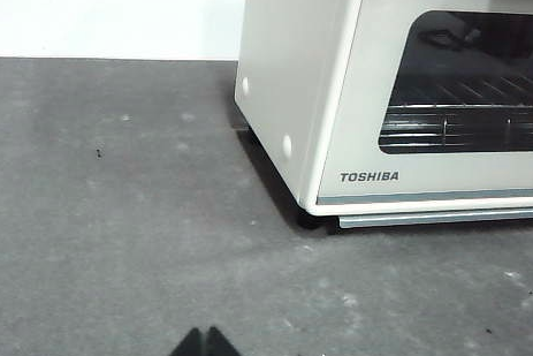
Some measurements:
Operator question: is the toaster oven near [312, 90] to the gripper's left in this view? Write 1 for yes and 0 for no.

0

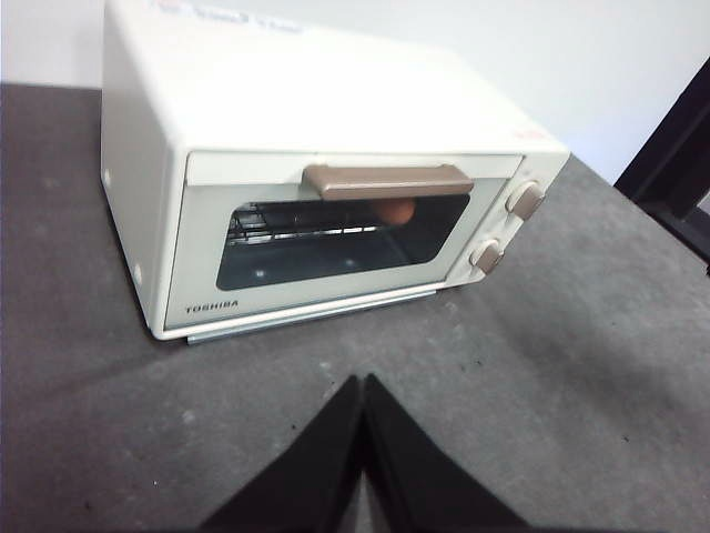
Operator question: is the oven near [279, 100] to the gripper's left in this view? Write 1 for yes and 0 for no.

1

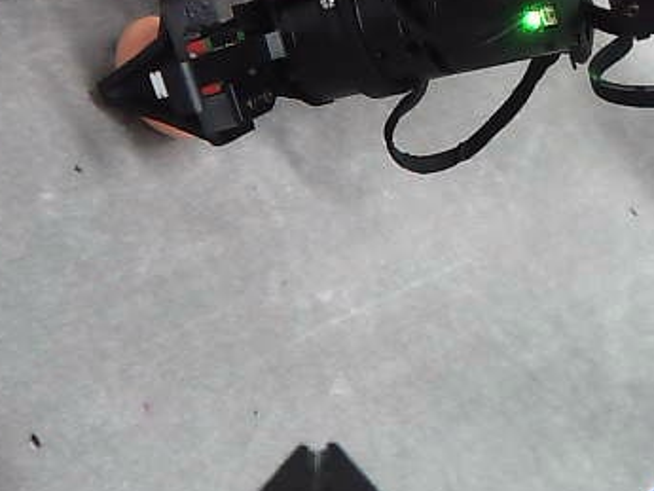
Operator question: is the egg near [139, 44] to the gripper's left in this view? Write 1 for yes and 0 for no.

1

